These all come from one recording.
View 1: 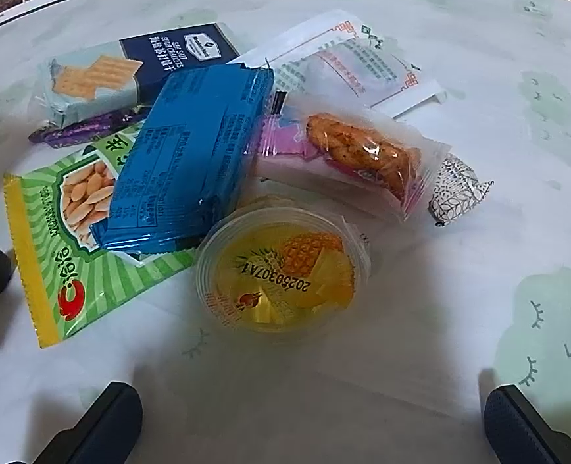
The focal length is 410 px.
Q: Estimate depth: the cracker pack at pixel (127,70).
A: Around 18.9 cm.
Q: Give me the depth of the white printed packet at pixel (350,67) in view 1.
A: About 18.4 cm from the camera.
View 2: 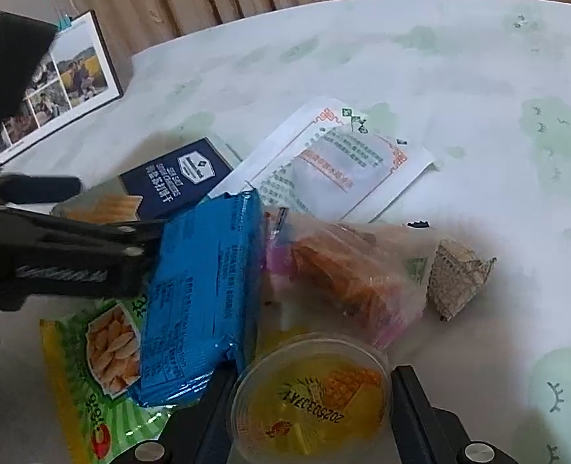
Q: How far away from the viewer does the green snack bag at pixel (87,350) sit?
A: About 15.9 cm from the camera.
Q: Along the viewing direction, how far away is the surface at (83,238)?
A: Roughly 14.7 cm from the viewpoint.
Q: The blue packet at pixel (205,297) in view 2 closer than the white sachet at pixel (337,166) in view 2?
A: yes
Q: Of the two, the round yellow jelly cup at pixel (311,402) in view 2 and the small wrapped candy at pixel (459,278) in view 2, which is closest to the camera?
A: The closer one is the round yellow jelly cup.
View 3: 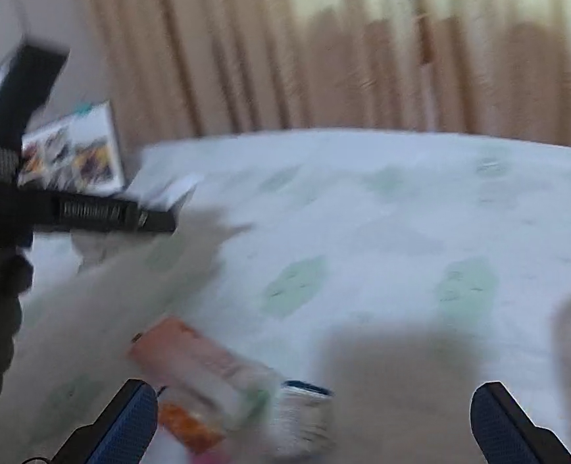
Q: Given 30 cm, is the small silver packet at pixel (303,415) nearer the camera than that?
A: yes
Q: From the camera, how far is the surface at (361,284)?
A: Maybe 27.8 cm.
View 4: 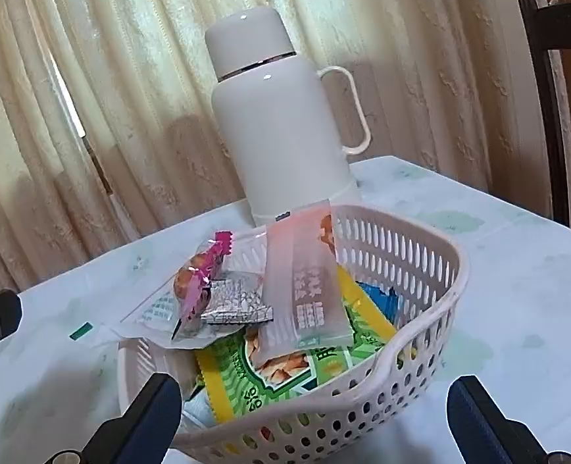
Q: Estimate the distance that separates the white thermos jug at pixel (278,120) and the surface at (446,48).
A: I get 79.5 cm.
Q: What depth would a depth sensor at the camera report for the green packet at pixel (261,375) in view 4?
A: 16.9 cm or so.
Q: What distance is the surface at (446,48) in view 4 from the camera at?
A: 94.0 cm, roughly.
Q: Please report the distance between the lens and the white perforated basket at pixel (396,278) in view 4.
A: Its depth is about 22.6 cm.
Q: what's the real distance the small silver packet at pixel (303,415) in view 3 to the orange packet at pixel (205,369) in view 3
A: About 6.2 cm, straight-line.
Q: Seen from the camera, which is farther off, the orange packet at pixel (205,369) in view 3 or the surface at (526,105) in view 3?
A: That's the surface at (526,105) in view 3.
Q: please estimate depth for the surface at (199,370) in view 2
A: Estimated at 11.4 cm.
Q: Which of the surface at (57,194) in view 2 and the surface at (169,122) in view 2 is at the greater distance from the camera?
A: That's the surface at (169,122) in view 2.
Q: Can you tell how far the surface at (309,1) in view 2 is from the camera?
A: Estimated at 85.8 cm.
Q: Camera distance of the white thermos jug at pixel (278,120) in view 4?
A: Approximately 39.2 cm.
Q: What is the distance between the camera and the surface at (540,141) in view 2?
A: The camera is 19.4 cm from the surface at (540,141) in view 2.
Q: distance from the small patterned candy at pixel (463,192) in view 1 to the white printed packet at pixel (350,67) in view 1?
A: Estimated: 8.5 cm.
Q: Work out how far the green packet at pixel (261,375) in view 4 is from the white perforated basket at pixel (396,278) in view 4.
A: The distance is about 10.1 cm.
